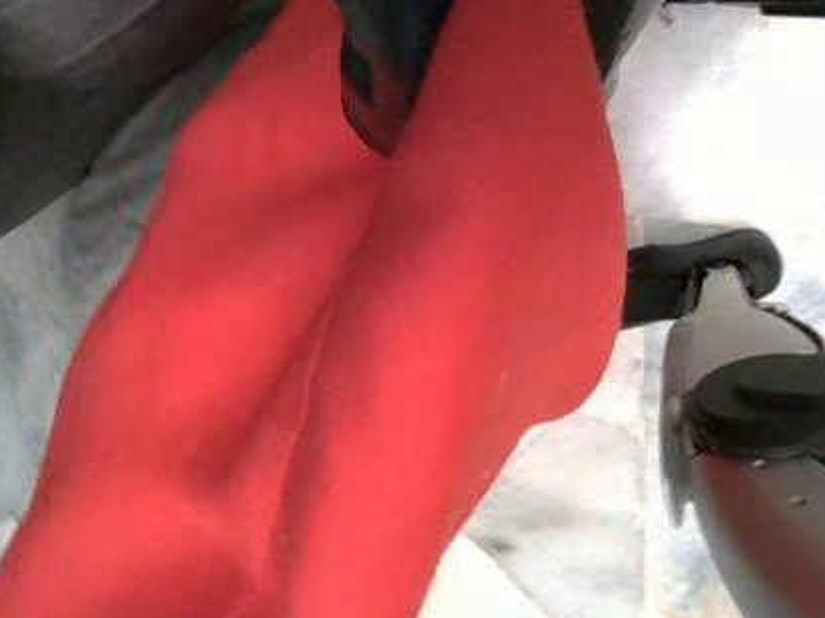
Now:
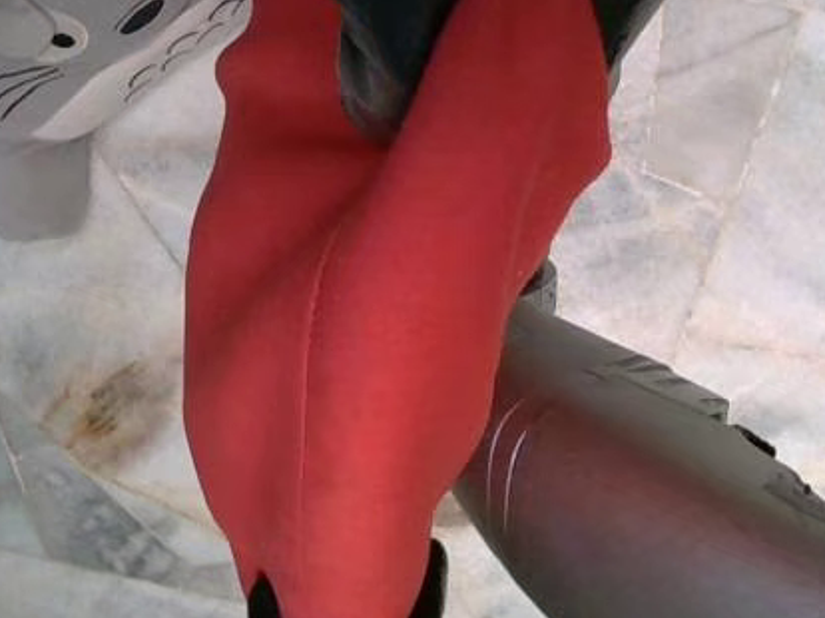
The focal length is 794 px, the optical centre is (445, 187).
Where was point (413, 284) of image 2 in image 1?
moved
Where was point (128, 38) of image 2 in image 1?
hidden
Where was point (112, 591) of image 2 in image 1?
out of view
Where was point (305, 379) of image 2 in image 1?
on the gripper
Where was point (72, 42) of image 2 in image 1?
hidden
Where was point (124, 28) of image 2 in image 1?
hidden
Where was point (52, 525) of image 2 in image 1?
out of view
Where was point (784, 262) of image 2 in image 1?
out of view
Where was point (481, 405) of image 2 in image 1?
on the gripper
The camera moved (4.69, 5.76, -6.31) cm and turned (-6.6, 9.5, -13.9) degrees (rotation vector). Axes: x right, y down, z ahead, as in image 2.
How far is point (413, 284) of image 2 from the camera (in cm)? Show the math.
Match in image 1: it moved, so can't triangulate
Depth by eye ~ 6.5 cm
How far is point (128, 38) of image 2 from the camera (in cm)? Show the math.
Match in image 1: hidden, so can't triangulate
Depth by eye ~ 64.8 cm
